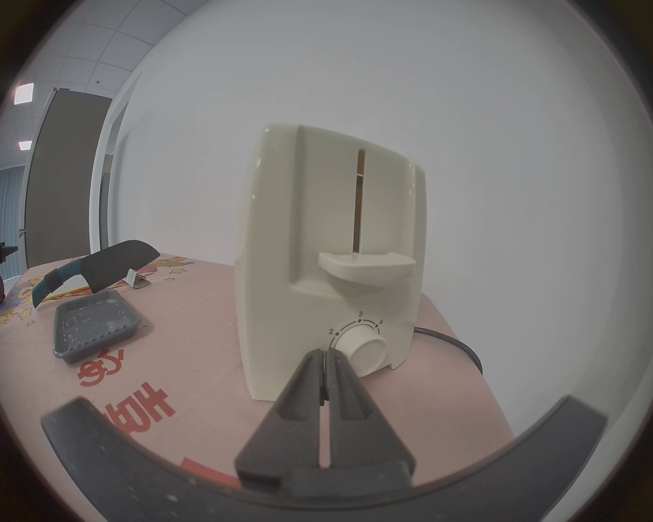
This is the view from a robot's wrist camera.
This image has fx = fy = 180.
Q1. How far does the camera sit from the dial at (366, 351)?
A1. It's about 3.4 in away.

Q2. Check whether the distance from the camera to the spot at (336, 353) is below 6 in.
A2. Yep.

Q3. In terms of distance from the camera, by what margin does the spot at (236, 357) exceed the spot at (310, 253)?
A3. by 1.6 in

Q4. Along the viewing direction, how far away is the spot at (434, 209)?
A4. The depth is 10.9 in.

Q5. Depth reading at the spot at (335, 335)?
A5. That's 3.6 in.

